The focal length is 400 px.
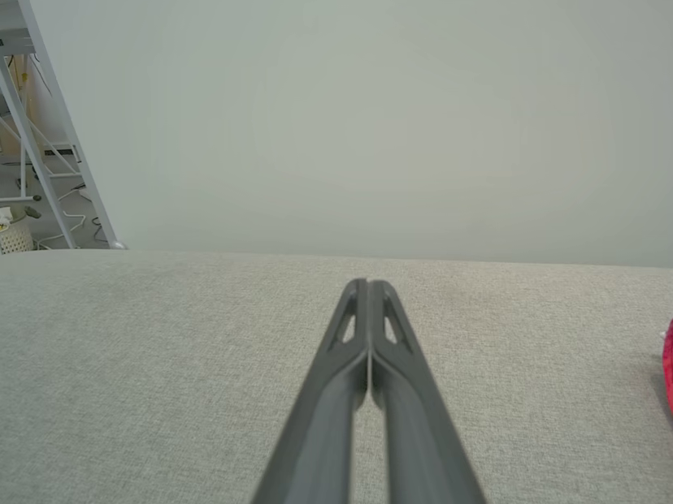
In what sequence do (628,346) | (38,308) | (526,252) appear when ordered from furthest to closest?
(526,252)
(38,308)
(628,346)

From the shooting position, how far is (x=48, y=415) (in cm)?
29.6

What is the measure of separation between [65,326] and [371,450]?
1.079 ft

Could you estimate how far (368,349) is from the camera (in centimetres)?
8.0

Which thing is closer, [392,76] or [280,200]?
[392,76]

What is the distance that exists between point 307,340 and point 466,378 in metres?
0.13

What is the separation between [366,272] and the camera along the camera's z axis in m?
0.46

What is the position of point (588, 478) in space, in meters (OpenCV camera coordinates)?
(0.143, 0.129, 0.216)

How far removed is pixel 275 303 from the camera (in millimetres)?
401

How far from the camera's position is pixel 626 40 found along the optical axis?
47.4cm

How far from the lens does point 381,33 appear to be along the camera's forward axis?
555 mm

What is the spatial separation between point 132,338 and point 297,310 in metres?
0.15

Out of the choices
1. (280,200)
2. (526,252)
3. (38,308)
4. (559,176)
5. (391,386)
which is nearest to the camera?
(391,386)

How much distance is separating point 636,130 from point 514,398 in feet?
1.51

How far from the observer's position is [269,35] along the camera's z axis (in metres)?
0.60

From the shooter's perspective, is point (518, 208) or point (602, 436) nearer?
point (602, 436)

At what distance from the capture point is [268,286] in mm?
436

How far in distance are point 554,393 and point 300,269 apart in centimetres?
29.3

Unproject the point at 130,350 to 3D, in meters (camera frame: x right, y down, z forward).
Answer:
(-0.179, 0.086, 0.354)

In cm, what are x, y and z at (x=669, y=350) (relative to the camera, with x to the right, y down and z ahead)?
(22.9, 6.8, 25.9)

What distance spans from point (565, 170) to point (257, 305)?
1.558 ft

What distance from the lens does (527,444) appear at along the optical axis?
0.24m

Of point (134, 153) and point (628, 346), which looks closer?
point (628, 346)
